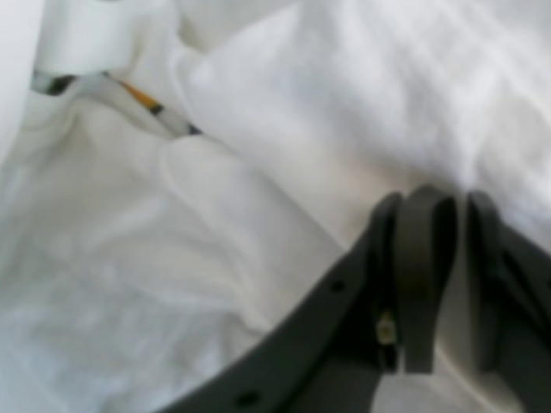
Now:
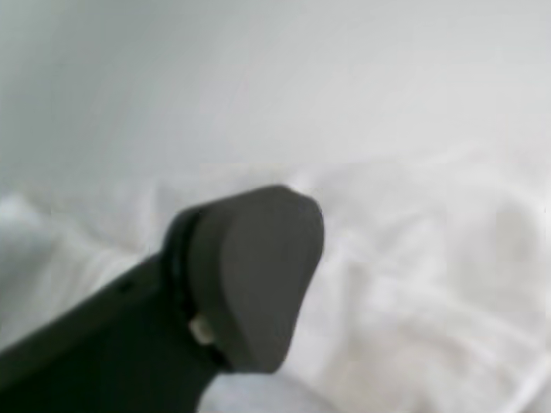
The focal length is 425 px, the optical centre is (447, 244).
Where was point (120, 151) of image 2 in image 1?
out of view
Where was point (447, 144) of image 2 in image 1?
out of view
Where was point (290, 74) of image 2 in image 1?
out of view
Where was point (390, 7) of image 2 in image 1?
out of view
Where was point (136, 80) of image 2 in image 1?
out of view
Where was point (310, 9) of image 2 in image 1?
out of view
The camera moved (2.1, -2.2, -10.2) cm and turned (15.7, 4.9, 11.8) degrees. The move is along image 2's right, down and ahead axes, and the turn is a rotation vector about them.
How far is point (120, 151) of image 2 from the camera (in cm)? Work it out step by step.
In image 1: out of view, so can't triangulate
Depth ≈ 30.3 cm
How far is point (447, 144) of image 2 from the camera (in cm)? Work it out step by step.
In image 1: out of view, so can't triangulate
Depth ≈ 23.6 cm
